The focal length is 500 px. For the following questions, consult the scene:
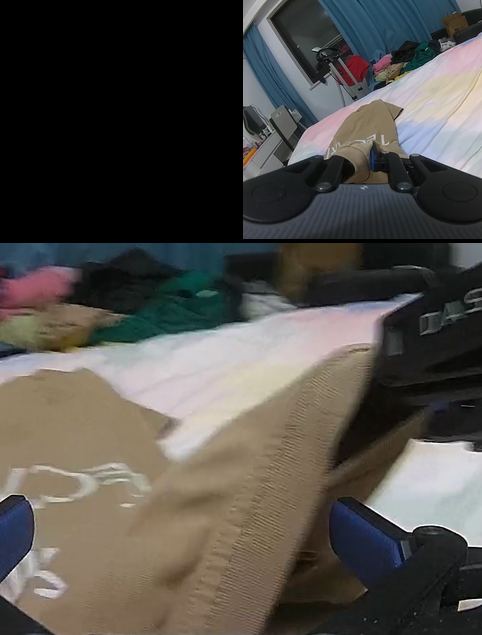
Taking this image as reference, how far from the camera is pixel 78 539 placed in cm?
29.1

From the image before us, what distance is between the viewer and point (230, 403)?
51.7 centimetres

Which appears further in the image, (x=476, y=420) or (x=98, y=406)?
(x=98, y=406)

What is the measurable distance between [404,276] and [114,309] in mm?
858

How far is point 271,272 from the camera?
76.24 inches

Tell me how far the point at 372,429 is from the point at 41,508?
240mm

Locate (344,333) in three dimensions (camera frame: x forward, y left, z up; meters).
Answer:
(0.720, -0.155, 0.153)

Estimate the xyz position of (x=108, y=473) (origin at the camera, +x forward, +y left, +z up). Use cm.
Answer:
(36.3, 9.8, -2.6)

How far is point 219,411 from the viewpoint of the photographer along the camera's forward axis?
49.8cm

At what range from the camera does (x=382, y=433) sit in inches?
6.25

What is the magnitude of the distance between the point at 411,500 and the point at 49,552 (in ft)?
0.842

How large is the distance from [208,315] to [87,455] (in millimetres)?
998

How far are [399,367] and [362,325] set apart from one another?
25.96 inches

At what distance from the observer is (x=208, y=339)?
0.687 m

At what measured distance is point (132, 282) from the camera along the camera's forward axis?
140.8 cm

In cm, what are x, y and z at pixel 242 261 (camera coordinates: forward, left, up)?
(186.6, -1.4, 68.8)

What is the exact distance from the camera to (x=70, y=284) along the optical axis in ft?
4.682

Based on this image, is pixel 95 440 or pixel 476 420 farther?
pixel 95 440

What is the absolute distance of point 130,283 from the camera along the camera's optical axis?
1.405 meters

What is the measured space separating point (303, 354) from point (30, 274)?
3.689ft
